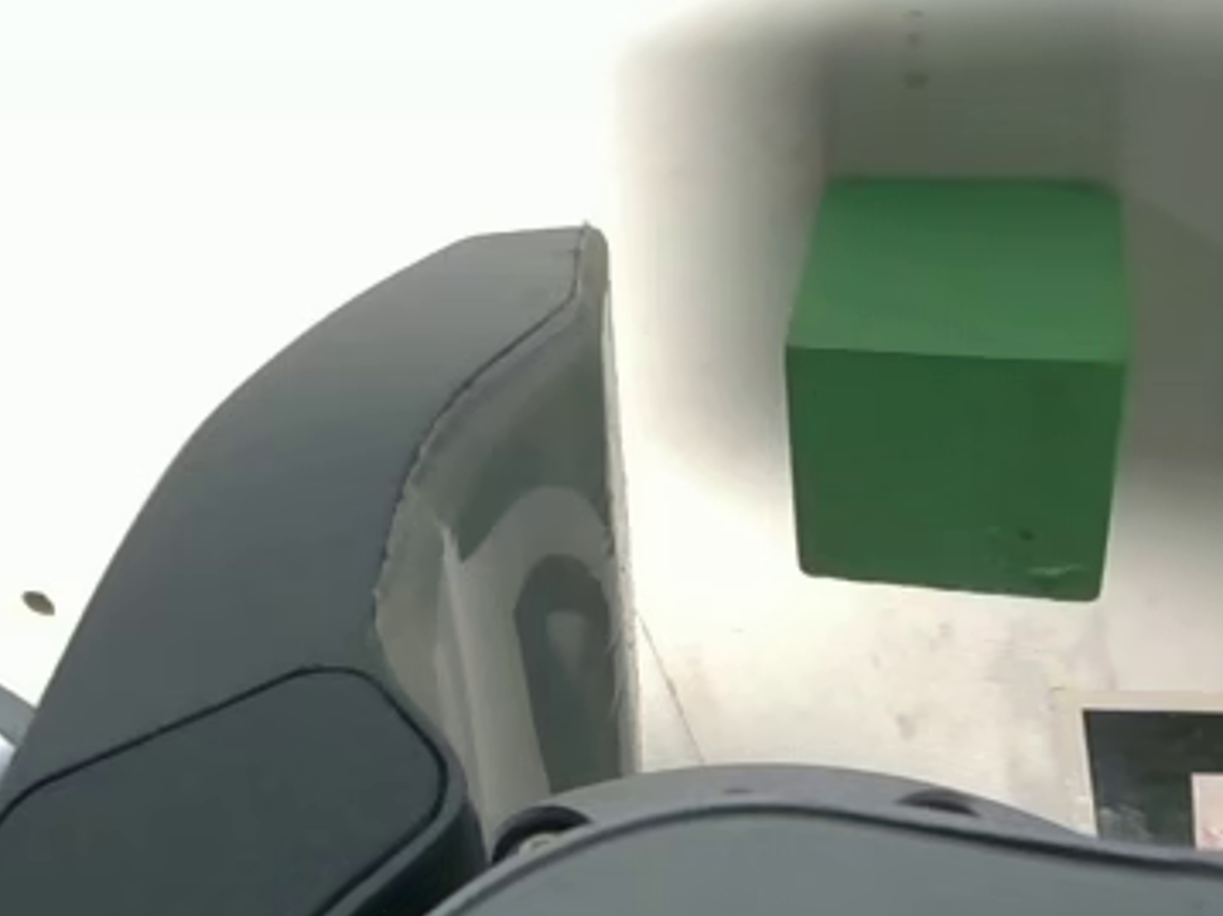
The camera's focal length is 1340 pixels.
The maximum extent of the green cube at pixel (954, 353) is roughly 55 millimetres.
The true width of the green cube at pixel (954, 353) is 39 millimetres.
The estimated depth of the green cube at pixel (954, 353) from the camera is 156 millimetres.
